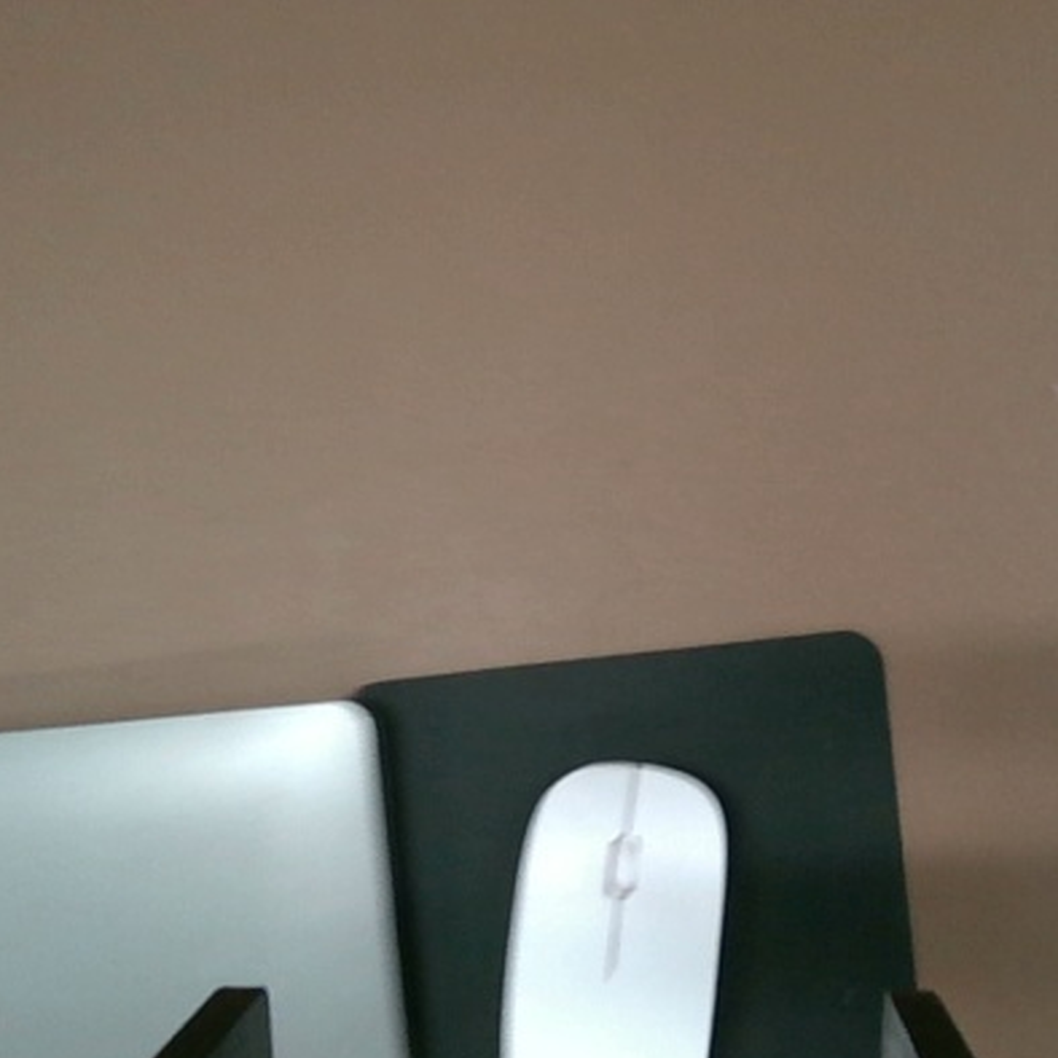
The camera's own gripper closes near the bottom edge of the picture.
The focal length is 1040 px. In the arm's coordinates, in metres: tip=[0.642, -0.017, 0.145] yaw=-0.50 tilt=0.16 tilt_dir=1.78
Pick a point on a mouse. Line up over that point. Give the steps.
Mouse: at (618, 957)
Where the gripper would land: (657, 885)
Error right in the picture ≈ -0.011 m
Error up in the picture ≈ -0.021 m
Picture right, in the arm's axes = (cos(yaw), sin(yaw)) = (cos(-0.50), sin(-0.50)) = (0.878, -0.479)
Picture up, in the arm's axes = (-sin(yaw), cos(yaw)) = (0.479, 0.878)
Move = error right × picture right + error up × picture up = -0.011 × (0.878, -0.479) + (-0.021) × (0.479, 0.878) = (-0.020, -0.013) m
Target = tip + move = (0.642, -0.017) + (-0.020, -0.013) = (0.622, -0.030) m
Length of the move = √((-0.020)² + (-0.013)²) = 0.024 m
Lined up already (within 0.02 m)? 0.024 ≥ 0.02, so no
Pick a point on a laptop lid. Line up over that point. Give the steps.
Laptop lid: at (71, 911)
Where the gripper would land: (657, 885)
Error right in the picture ≈ -0.180 m
Error up in the picture ≈ -0.009 m
Picture right, in the arm's axes = (cos(yaw), sin(yaw)) = (cos(-0.50), sin(-0.50)) = (0.878, -0.479)
Picture up, in the arm's axes = (-sin(yaw), cos(yaw)) = (0.479, 0.878)
Move = error right × picture right + error up × picture up = -0.180 × (0.878, -0.479) + (-0.009) × (0.479, 0.878) = (-0.162, 0.078) m
Target = tip + move = (0.642, -0.017) + (-0.162, 0.078) = (0.480, 0.061) m
Length of the move = √((-0.162)² + 0.078²) = 0.180 m
Lined up already (within 0.02 m)? 0.180 ≥ 0.02, so no
